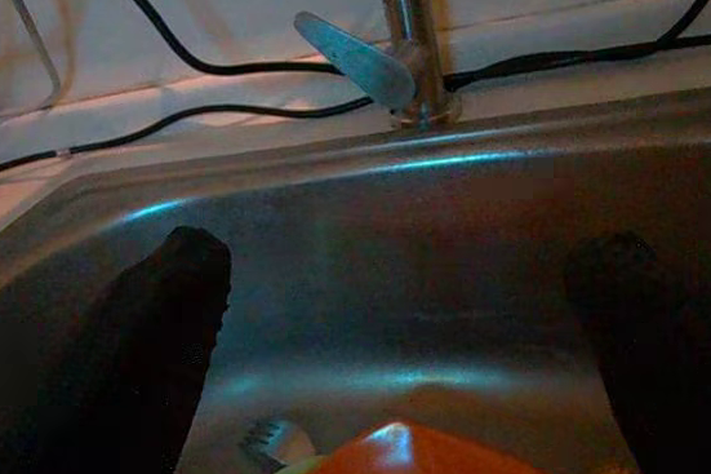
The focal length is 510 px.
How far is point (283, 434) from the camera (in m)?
0.356
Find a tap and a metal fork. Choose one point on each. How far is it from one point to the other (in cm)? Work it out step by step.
Tap: at (400, 76), depth ≈ 27.1 cm
Metal fork: at (278, 444), depth ≈ 35.0 cm
Offset across the image ≈ 24.4 cm
Depth offset = 35.0 − 27.1 = 7.9 cm
Distance = √(offset across the image² + depth offset²) = √(24.4² + 7.9²) = 25.6 cm
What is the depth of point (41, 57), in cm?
41.1
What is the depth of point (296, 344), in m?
0.370
